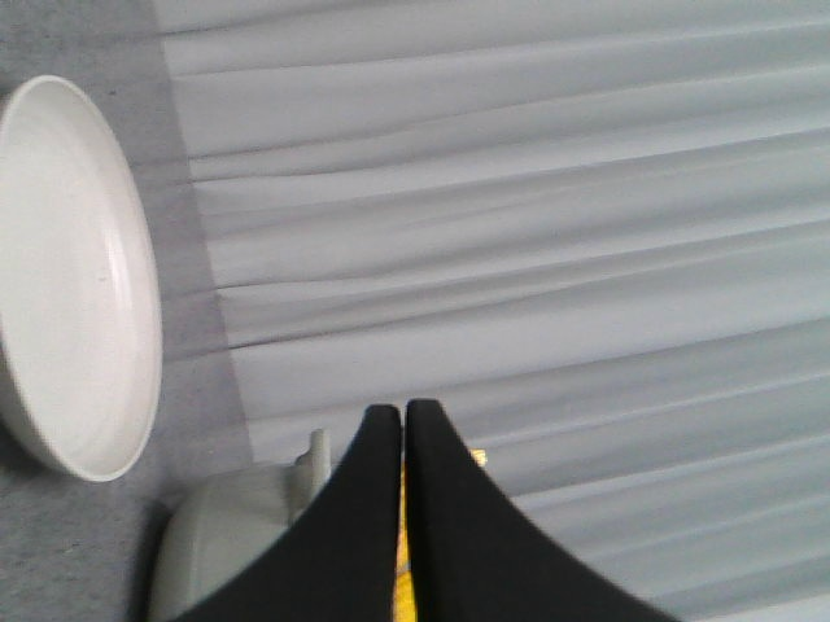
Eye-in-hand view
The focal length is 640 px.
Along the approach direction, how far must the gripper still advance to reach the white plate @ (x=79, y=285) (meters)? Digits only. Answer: 0.257
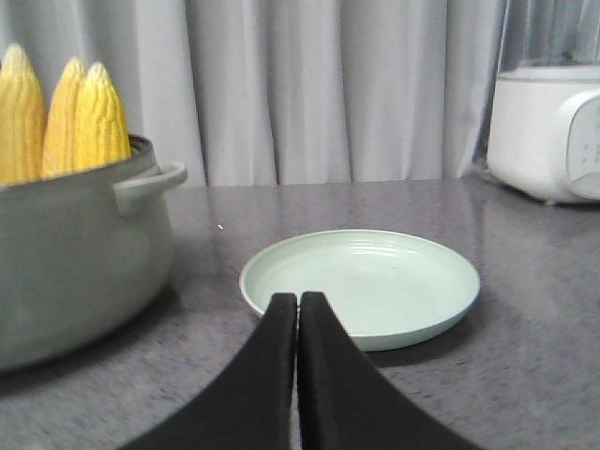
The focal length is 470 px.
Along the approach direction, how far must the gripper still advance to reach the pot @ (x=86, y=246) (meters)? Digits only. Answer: 0.202
